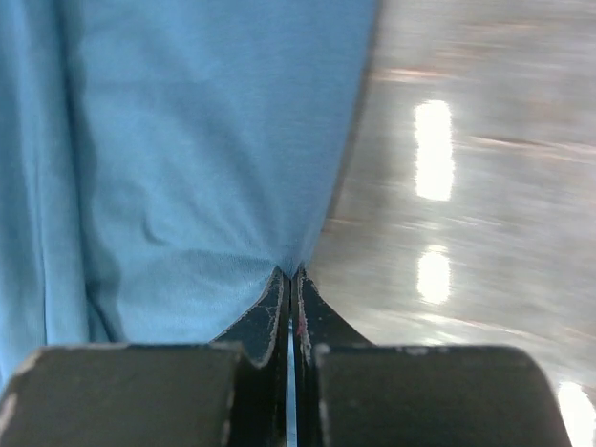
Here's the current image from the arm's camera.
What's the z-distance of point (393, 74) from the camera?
The depth is 12.4 cm.
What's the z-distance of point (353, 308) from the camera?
The depth is 15.6 cm.
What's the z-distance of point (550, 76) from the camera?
The depth is 11.8 cm.
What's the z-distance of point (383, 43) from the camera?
The depth is 12.2 cm.
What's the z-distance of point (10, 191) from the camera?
The depth is 16.4 cm.
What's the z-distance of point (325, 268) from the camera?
The depth is 15.2 cm.
